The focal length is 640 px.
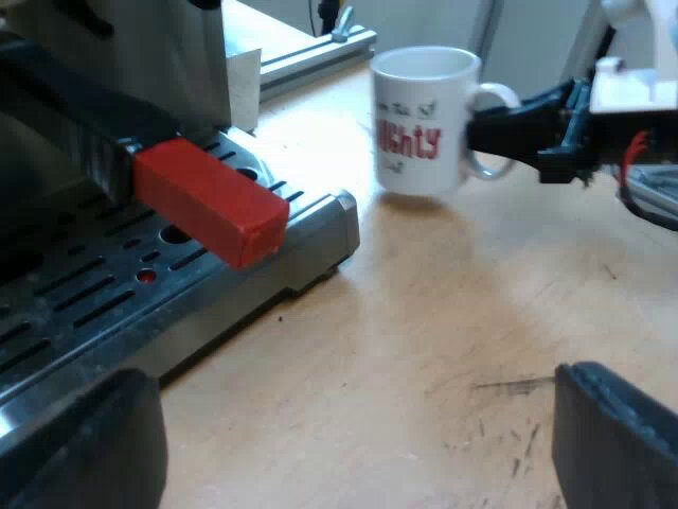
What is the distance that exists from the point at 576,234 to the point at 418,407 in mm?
251

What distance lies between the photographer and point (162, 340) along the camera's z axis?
332mm

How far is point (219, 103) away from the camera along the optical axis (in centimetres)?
47.3

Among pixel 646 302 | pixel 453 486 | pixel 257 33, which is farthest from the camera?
pixel 257 33

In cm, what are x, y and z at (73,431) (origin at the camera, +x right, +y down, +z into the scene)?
(-3.9, 2.3, 9.2)

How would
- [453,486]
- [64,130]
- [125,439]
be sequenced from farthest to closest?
1. [453,486]
2. [64,130]
3. [125,439]

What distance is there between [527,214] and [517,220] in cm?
1.4

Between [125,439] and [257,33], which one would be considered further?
[257,33]

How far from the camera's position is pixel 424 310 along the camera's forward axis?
17.62 inches

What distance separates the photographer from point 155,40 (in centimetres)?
39.6

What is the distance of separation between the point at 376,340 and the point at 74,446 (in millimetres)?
335

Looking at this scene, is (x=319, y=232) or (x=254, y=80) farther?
(x=254, y=80)

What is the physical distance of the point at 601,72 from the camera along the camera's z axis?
1.350ft

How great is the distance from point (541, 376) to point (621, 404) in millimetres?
334

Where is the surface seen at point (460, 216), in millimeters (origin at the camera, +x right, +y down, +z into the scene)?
(95, -45, 543)

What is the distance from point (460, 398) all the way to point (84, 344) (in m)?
0.22

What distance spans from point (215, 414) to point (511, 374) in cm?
18.7

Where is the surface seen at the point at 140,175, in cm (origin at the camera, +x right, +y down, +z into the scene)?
(-6.2, -2.9, 19.4)

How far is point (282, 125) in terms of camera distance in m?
0.61

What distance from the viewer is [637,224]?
1.889 ft

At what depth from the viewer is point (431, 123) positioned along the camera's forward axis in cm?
45.9

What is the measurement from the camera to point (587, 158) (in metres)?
0.40

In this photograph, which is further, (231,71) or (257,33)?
(257,33)
